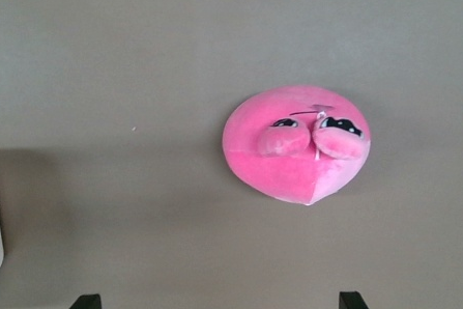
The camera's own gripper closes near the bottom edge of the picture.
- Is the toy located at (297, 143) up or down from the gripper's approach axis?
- Move the gripper up.
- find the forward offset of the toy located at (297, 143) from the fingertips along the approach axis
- It's 24.8cm.
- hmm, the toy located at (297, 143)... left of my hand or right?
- The toy located at (297, 143)? right.
